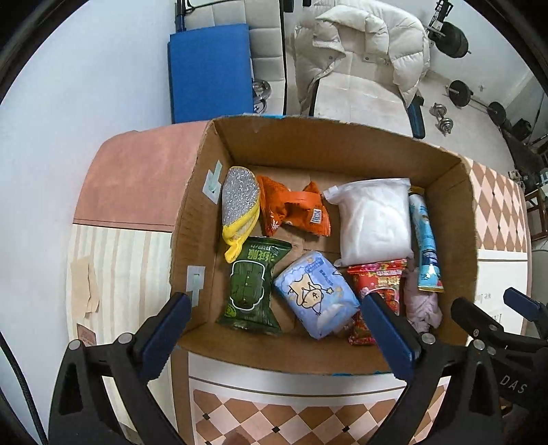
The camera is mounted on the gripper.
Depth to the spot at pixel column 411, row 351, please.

60 mm.

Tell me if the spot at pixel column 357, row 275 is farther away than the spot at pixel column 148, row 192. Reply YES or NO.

NO.

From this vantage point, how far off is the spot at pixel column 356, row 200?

235 mm.

